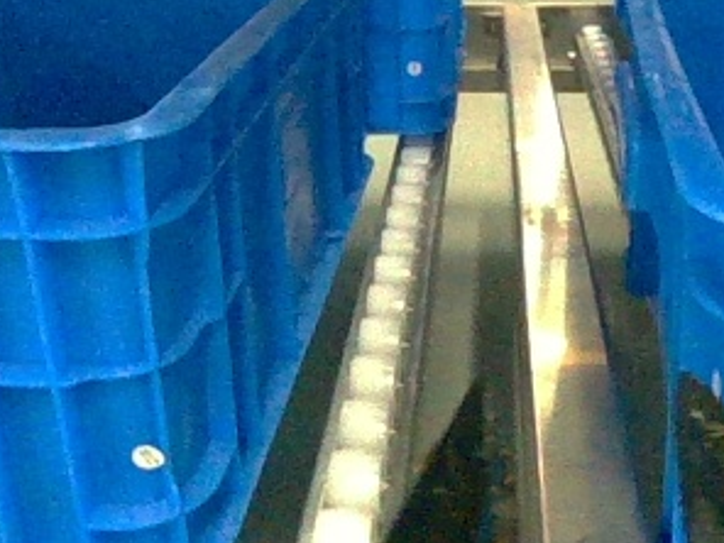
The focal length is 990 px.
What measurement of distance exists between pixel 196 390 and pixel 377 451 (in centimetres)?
10.9

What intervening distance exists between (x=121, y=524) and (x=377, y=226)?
0.341 m

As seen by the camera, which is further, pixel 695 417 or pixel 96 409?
pixel 96 409

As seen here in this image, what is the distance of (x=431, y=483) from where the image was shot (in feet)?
0.290

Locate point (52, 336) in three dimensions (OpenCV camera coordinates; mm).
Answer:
(-88, 18, 302)

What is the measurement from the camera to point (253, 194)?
39.1cm

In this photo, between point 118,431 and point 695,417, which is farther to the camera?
point 118,431

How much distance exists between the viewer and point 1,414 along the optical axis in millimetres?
326

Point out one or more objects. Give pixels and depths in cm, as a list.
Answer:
- blue crate (11,297): 30.3 cm

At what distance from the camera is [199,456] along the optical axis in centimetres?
35.7

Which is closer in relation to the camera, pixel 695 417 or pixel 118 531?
pixel 695 417

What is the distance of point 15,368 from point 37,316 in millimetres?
26

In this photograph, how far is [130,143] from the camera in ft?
0.897

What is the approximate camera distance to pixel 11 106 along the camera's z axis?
748 millimetres

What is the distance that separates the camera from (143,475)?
0.335 meters

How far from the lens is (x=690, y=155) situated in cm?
25.9

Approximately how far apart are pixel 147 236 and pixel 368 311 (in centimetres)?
26.1

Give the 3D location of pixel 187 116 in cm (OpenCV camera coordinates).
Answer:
(-4.9, -4.5, 29.0)
